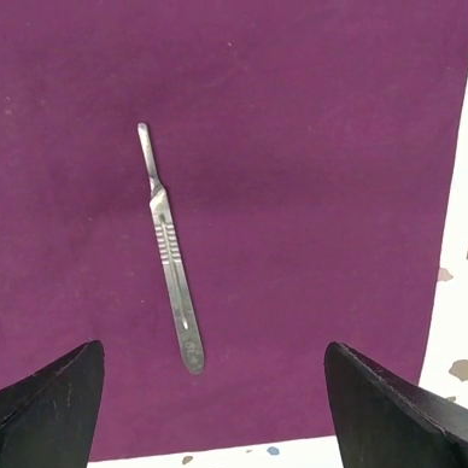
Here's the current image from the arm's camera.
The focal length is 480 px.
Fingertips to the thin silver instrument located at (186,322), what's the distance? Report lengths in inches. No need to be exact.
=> 4 in.
